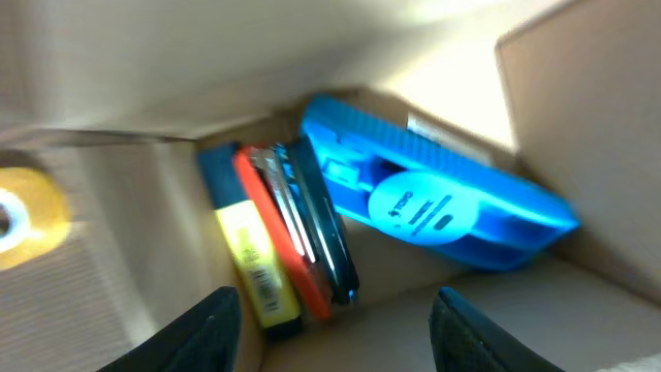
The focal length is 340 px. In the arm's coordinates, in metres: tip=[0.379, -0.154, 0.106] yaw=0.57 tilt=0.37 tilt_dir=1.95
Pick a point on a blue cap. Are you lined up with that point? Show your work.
Blue cap: at (223, 185)
Going straight down, the gripper lands at: (320, 239)
Gap right in the image ≈ -0.051 m
Gap up in the image ≈ 0.027 m
Image right, in the arm's axes = (cos(yaw), sin(yaw)) = (cos(0.57), sin(0.57)) = (0.842, 0.540)
Image up, in the arm's axes = (-sin(yaw), cos(yaw)) = (-0.540, 0.842)
Move = gap right * image right + gap up * image up = -0.051 * (0.842, 0.540) + 0.027 * (-0.540, 0.842) = (-0.058, -0.005) m
Goal = tip + move = (0.379, -0.154) + (-0.058, -0.005) = (0.321, -0.159) m
Length of the move = sqrt((-0.058)^2 + (-0.005)^2) = 0.058 m
Lined up (within 0.02 m)? 0.058 >= 0.02, so no
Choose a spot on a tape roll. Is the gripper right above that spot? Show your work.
Tape roll: at (35, 222)
Going straight down, the gripper lands at: (320, 239)
Gap right in the image ≈ -0.153 m
Gap up in the image ≈ 0.006 m
Image right, in the arm's axes = (cos(yaw), sin(yaw)) = (cos(0.57), sin(0.57)) = (0.842, 0.540)
Image up, in the arm's axes = (-sin(yaw), cos(yaw)) = (-0.540, 0.842)
Move = gap right * image right + gap up * image up = -0.153 * (0.842, 0.540) + 0.006 * (-0.540, 0.842) = (-0.132, -0.078) m
Goal = tip + move = (0.379, -0.154) + (-0.132, -0.078) = (0.247, -0.232) m
Length of the move = sqrt((-0.132)^2 + (-0.078)^2) = 0.153 m
Lined up (within 0.02 m)? 0.153 >= 0.02, so no
